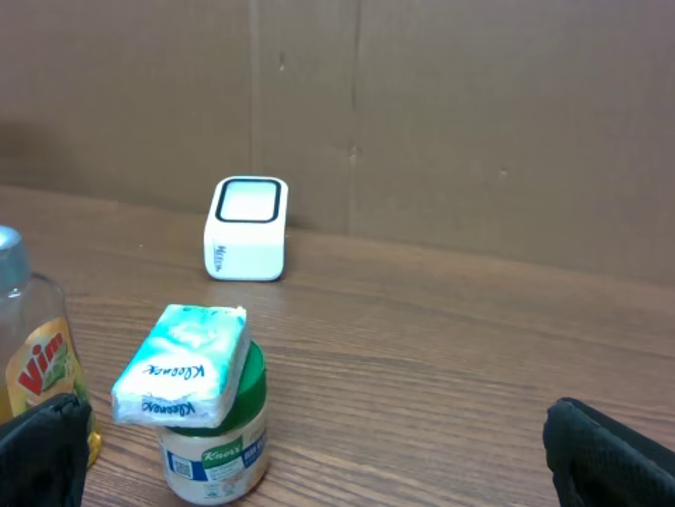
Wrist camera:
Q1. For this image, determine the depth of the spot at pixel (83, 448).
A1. 94 mm.

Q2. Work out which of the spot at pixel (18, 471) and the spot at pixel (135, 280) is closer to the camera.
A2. The spot at pixel (18, 471).

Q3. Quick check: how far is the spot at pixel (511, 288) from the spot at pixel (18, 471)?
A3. 531 mm.

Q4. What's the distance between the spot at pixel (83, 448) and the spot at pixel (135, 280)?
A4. 453 mm.

